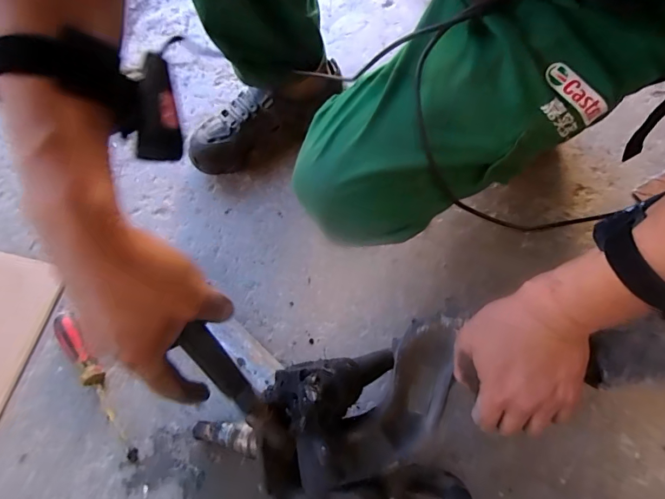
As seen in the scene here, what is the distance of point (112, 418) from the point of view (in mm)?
545

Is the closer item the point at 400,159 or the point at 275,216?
the point at 400,159

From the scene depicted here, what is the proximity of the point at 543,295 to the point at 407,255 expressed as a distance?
29.3 cm

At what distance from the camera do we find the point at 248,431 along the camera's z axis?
0.466 meters

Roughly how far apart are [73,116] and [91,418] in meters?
0.469

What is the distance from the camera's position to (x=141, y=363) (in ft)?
0.905

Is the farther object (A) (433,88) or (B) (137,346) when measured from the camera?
(A) (433,88)

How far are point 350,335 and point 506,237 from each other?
0.267 metres

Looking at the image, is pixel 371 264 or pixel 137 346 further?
pixel 371 264

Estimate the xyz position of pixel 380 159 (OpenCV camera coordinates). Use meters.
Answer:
(0.047, -0.087, 0.401)

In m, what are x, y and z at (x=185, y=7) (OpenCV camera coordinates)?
(-0.265, -0.440, 0.780)

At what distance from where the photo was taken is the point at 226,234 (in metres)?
0.639

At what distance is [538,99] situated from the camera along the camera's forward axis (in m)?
0.350

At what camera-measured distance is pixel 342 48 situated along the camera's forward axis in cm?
74.1

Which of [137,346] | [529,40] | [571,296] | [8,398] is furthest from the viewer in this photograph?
[8,398]

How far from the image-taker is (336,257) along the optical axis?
606 mm

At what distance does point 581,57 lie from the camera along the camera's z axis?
0.347m

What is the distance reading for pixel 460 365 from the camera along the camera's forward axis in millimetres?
365

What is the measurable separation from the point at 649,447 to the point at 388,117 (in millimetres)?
495

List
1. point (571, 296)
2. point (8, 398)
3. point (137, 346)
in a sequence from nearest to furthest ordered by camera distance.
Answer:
point (137, 346) → point (571, 296) → point (8, 398)

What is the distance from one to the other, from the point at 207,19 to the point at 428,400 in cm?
50.4

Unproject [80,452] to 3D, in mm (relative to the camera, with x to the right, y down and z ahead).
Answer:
(-314, 255, 549)
